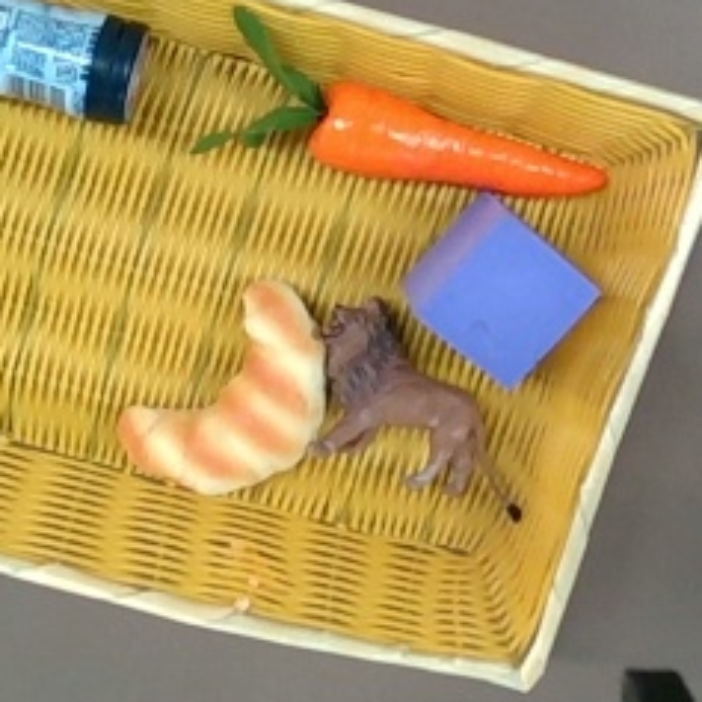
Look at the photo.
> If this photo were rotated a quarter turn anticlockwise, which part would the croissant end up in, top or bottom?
bottom
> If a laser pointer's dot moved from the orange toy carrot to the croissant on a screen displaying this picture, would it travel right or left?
left
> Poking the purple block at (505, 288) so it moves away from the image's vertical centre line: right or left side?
left
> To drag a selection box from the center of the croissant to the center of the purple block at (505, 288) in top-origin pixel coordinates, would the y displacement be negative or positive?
negative
